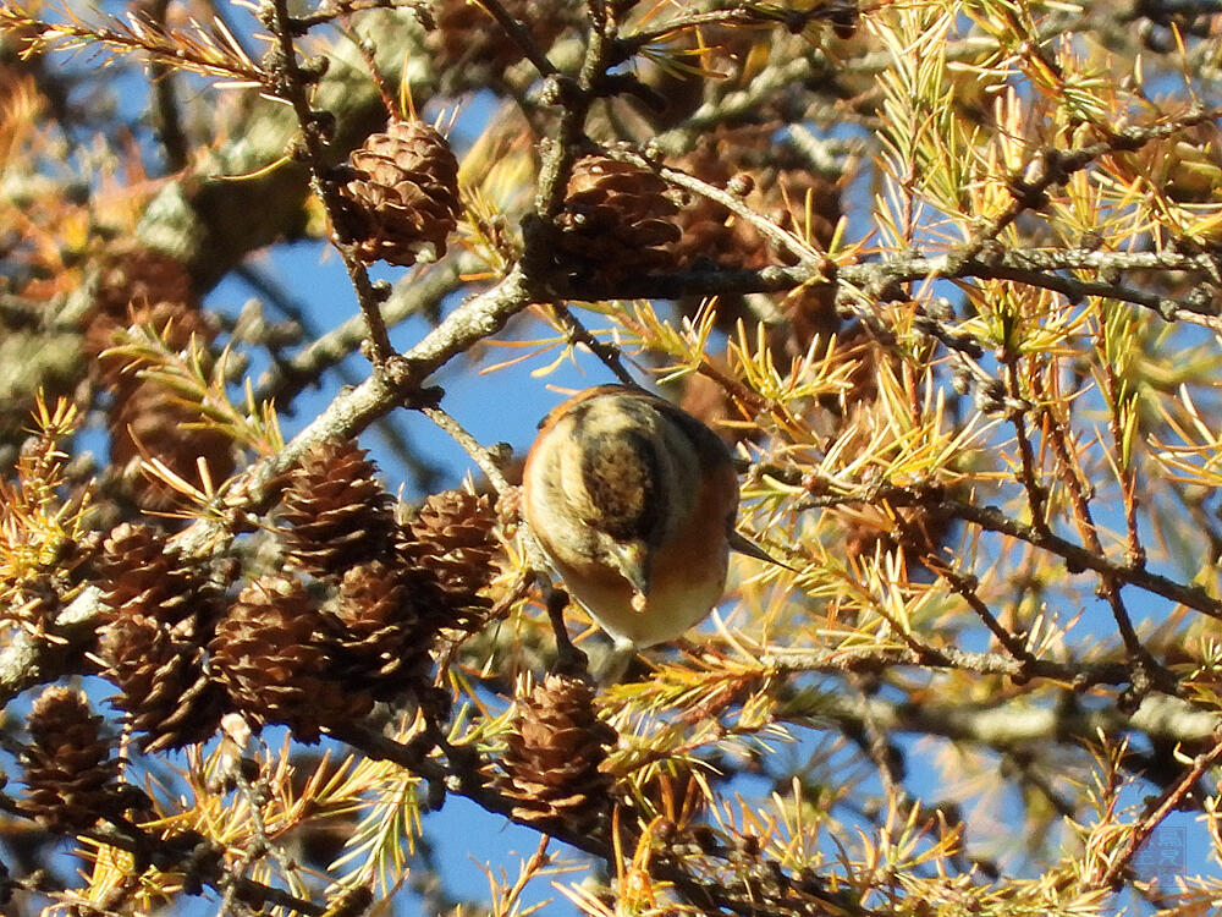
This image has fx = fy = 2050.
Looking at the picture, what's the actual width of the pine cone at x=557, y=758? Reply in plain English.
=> The real-world width of the pine cone at x=557, y=758 is close to 0.021 m.
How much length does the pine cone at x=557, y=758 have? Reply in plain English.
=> The length of the pine cone at x=557, y=758 is about 0.031 m.
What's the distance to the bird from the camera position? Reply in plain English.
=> The camera sees the bird at a depth of 0.529 m.
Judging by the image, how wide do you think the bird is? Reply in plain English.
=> Measured across, the bird comes to 0.055 m.
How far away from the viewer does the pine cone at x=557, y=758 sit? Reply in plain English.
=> The distance between the camera and the pine cone at x=557, y=758 comes out to 0.419 m.
